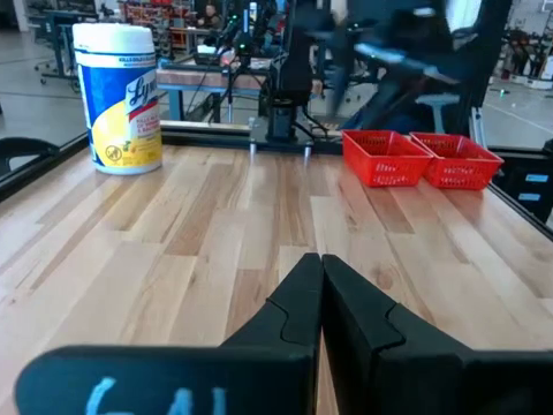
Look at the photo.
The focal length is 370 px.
the wipes canister span across	103 mm
length of the wipes canister	210 mm
estimated depth of the wipes canister	501 mm
